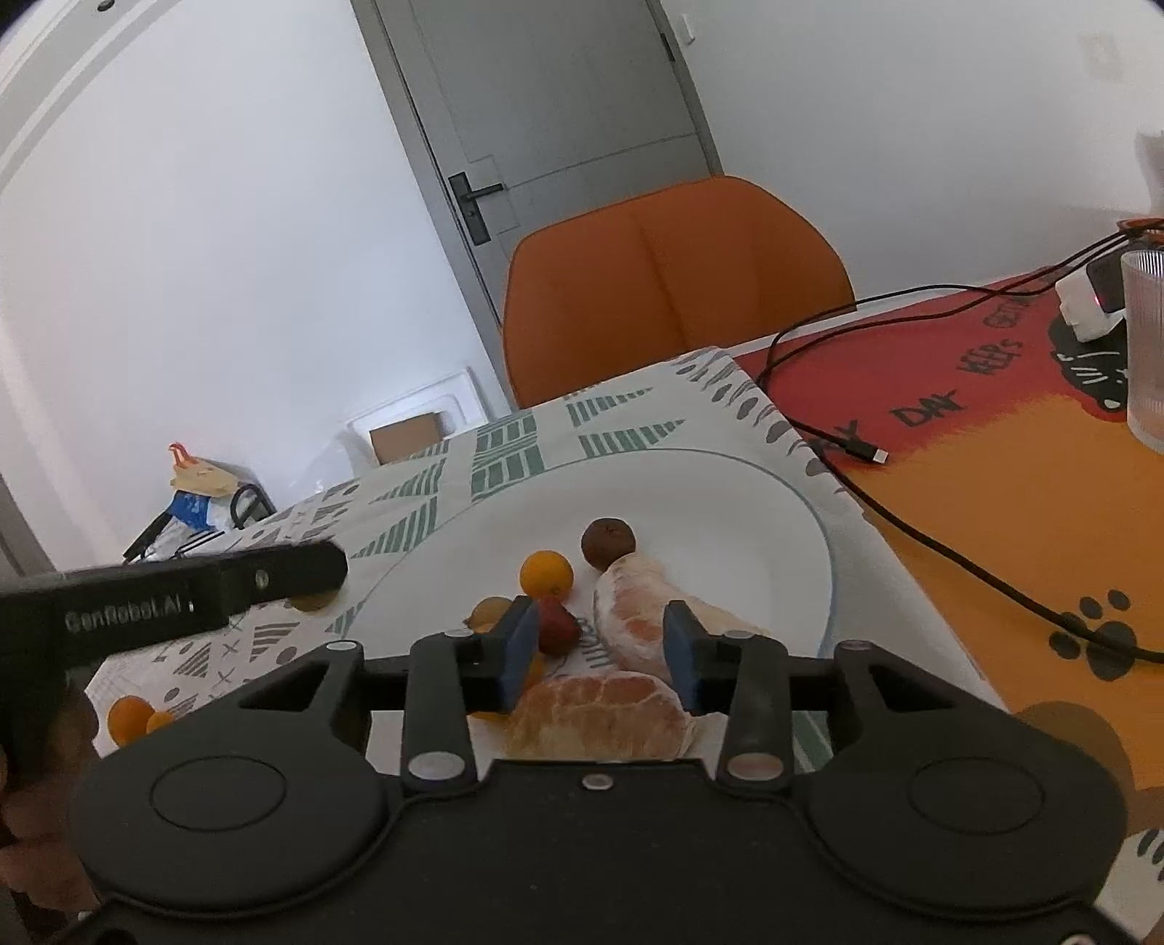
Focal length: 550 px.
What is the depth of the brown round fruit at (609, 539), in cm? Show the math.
True span: about 2.5 cm
Endpoints: (583, 556), (629, 527)
Apparent span = sqrt((629 - 583)^2 + (556 - 527)^2) = 54 px
Distance = focal length * true span / apparent span = 550 * 2.5 / 54 = 25.5 cm
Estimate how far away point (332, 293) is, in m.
1.513
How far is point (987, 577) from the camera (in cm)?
17.2
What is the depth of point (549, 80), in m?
1.297
